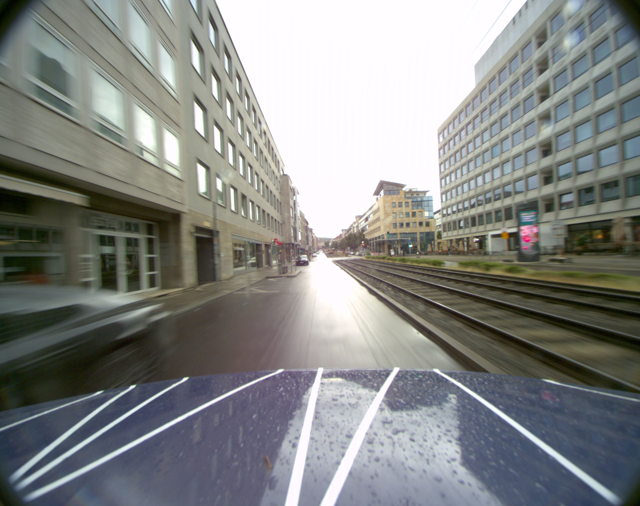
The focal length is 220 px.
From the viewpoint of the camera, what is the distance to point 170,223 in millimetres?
9700

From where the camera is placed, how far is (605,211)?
2141cm

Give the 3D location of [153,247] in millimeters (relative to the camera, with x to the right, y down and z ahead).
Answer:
(-7061, -336, 9489)

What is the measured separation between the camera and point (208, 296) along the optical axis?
9.34m

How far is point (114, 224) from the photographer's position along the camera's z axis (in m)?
7.79

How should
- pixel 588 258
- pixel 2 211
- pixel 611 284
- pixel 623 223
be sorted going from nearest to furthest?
pixel 2 211, pixel 611 284, pixel 588 258, pixel 623 223

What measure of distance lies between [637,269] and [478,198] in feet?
102

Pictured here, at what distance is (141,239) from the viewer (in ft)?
28.8

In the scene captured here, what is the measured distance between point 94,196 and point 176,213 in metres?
2.81

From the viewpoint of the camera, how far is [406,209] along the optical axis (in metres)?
71.9

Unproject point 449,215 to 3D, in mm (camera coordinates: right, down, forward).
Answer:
(27250, -8524, 47787)

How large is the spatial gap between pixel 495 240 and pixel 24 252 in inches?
1636

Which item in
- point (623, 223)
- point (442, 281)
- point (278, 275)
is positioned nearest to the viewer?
point (442, 281)

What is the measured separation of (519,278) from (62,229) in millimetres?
15719

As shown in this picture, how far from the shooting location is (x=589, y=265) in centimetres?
1451

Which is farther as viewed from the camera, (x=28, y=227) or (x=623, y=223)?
(x=623, y=223)

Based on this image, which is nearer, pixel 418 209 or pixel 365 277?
pixel 365 277

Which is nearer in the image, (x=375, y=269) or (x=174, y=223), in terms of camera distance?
(x=174, y=223)

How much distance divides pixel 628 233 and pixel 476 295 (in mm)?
25427

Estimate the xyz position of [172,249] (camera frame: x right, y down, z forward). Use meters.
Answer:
(-6.47, -0.24, 9.81)

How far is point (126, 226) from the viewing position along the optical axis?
9.57 metres

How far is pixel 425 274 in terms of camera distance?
15.0 m

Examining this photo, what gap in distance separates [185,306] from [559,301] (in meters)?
11.4
